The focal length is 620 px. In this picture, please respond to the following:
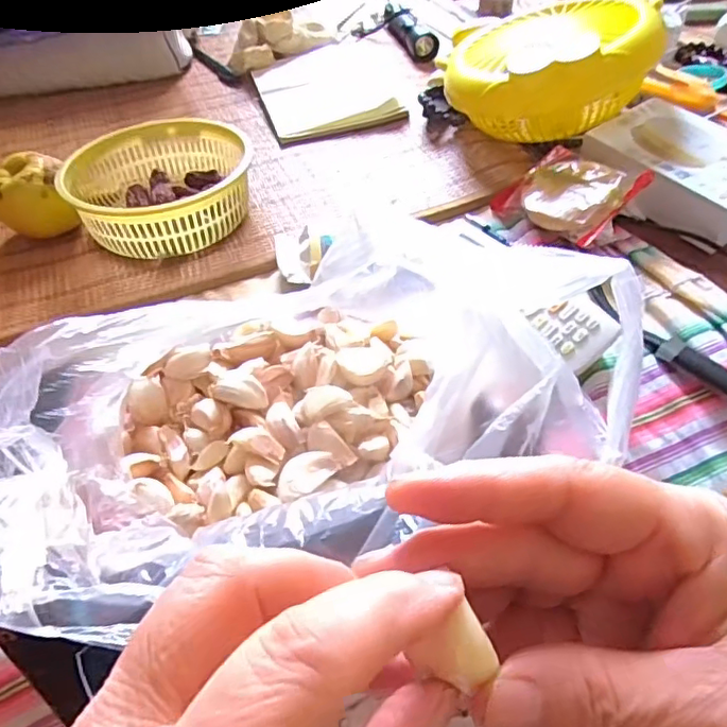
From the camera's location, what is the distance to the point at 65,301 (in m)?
0.467

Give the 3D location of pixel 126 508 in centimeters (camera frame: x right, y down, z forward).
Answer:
(-12.0, 7.4, 31.2)

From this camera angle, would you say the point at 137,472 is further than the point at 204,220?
No

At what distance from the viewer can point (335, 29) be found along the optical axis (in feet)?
2.569

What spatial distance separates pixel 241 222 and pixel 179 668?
1.456 feet

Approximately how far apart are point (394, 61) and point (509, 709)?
29.04 inches

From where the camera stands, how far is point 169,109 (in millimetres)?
689

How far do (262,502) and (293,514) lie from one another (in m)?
0.075

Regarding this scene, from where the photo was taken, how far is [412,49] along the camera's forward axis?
74.2 centimetres

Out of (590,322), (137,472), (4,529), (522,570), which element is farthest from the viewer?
(590,322)

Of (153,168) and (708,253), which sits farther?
(153,168)

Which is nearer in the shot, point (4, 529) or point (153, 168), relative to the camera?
point (4, 529)

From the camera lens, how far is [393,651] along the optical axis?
0.118m

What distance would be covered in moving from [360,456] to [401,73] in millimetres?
525

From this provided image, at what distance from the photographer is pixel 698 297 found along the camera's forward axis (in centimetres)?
42.7

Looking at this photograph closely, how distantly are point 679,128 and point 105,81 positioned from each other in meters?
0.646

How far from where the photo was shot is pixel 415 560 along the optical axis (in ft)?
0.511

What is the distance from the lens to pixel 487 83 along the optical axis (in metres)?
0.524

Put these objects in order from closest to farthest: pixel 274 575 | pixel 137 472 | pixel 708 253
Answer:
pixel 274 575
pixel 137 472
pixel 708 253

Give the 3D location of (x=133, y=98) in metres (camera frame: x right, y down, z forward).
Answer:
(-0.270, -0.311, 0.724)

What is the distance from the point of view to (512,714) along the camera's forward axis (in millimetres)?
142

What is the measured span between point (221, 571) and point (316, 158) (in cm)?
52.6

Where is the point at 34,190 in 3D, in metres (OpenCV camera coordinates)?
(-0.258, -0.136, 0.485)
